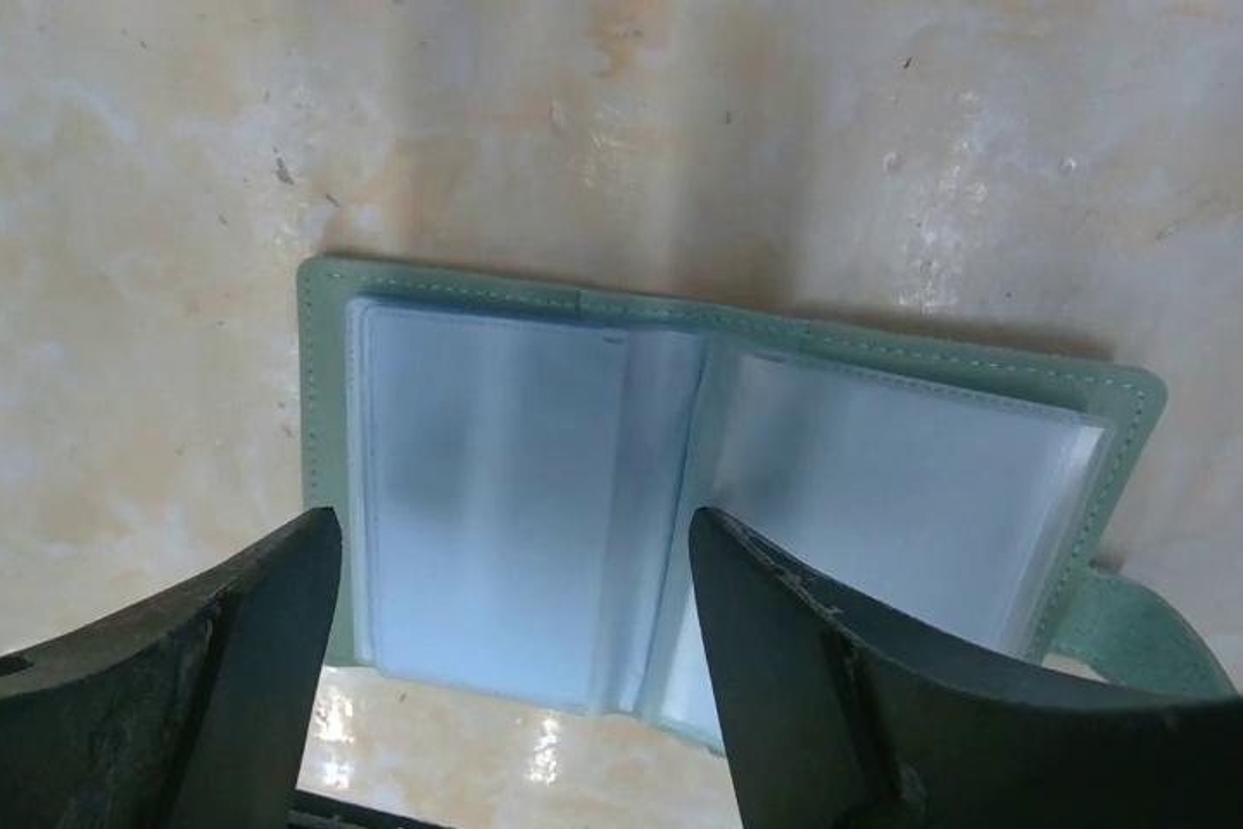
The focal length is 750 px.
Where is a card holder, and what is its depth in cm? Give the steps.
Location: (536, 415)
Endpoints: (304, 463), (1090, 581)
Span in pixels = sqrt((1090 - 304)**2 + (581 - 463)**2) = 795 px
Physical span ~ 16.5 cm
Depth = focal length * physical span / span in pixels = 750 * 16.5 / 795 = 15.6 cm
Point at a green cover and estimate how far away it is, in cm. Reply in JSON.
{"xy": [1116, 629], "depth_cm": 14.6}
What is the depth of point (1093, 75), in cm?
11.8
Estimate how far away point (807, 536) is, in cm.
14.5
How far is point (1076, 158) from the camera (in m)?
0.12
